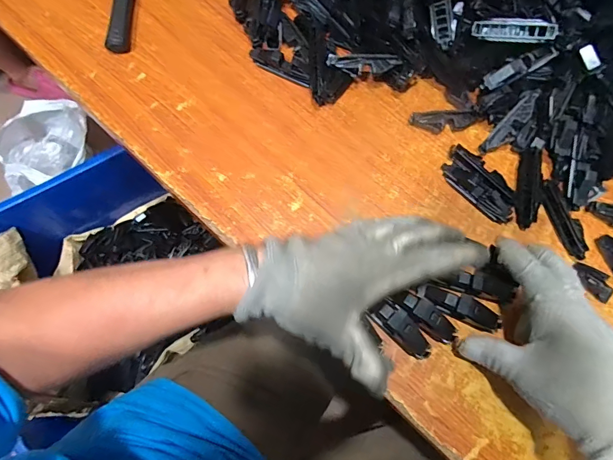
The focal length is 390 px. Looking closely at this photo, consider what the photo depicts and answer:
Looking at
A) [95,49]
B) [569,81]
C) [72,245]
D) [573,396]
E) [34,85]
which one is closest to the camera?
[573,396]

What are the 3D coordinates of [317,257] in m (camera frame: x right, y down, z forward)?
(0.008, 0.020, 0.290)

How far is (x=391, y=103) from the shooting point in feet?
1.39

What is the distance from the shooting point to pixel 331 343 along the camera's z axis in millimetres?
284

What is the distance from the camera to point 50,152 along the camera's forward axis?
35.18 inches

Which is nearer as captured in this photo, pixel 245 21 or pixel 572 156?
pixel 572 156

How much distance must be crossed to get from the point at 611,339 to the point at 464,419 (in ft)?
0.41

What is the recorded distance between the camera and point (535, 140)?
40.0 cm

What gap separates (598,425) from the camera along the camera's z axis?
251 mm

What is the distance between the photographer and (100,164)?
0.73m

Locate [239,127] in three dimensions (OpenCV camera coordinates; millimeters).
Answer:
(-68, -105, 404)

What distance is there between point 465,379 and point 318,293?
0.17 m

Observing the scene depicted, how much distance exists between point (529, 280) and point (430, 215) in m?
0.11

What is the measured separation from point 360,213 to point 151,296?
0.661 ft

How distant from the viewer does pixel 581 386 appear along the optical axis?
0.27 metres

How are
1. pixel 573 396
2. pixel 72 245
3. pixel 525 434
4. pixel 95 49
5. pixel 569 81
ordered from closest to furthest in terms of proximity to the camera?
pixel 573 396, pixel 525 434, pixel 569 81, pixel 95 49, pixel 72 245

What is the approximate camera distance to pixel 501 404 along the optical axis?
33.3 centimetres

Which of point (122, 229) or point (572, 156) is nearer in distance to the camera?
point (572, 156)

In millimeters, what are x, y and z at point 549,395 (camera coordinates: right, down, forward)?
(171, 116, 275)

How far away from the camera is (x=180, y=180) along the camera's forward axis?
1.253 feet

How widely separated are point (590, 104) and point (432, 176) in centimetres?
16.8

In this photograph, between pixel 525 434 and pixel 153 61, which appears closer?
pixel 525 434

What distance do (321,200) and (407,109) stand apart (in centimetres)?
14.4
